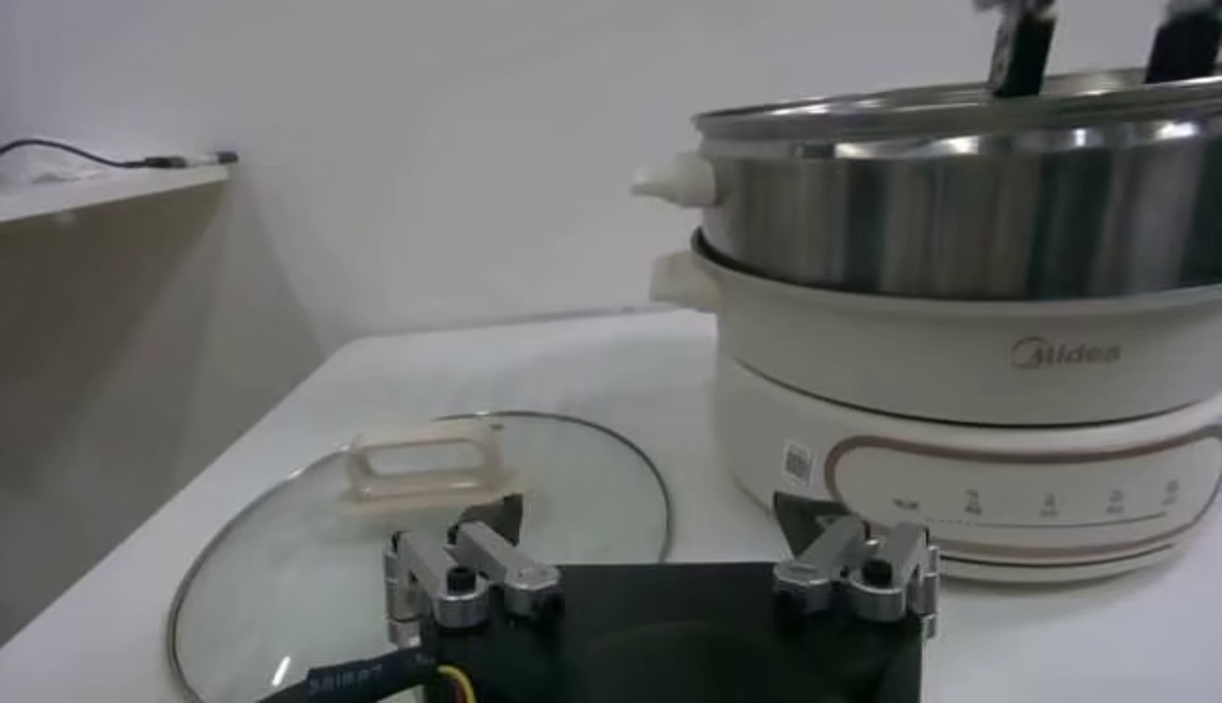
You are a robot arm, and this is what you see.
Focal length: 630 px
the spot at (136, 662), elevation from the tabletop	0.000 m
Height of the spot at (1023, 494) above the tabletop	0.062 m
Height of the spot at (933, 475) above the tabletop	0.068 m
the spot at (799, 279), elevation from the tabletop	0.150 m
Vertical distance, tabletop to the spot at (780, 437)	0.062 m
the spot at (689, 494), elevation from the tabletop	0.000 m
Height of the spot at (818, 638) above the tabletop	0.139 m
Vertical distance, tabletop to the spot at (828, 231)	0.173 m
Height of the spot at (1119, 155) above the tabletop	0.201 m
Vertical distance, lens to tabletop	0.235 m
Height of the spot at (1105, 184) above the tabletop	0.192 m
